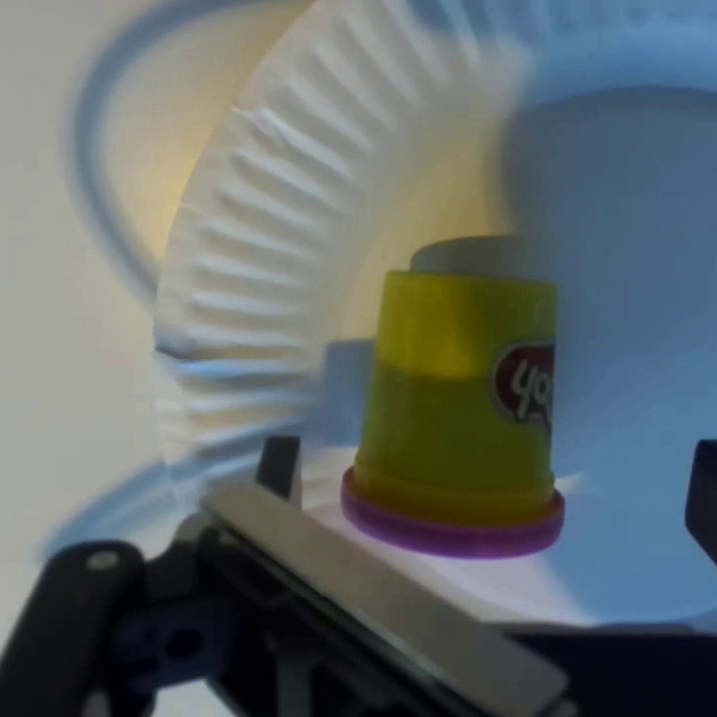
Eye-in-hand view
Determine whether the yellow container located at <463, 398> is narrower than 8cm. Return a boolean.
True
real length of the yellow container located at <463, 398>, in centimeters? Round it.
Roughly 5cm.
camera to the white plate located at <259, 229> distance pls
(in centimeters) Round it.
Roughly 17cm.
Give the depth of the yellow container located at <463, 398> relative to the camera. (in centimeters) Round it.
Roughly 14cm.
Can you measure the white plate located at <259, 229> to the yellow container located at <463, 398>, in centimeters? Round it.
Roughly 6cm.
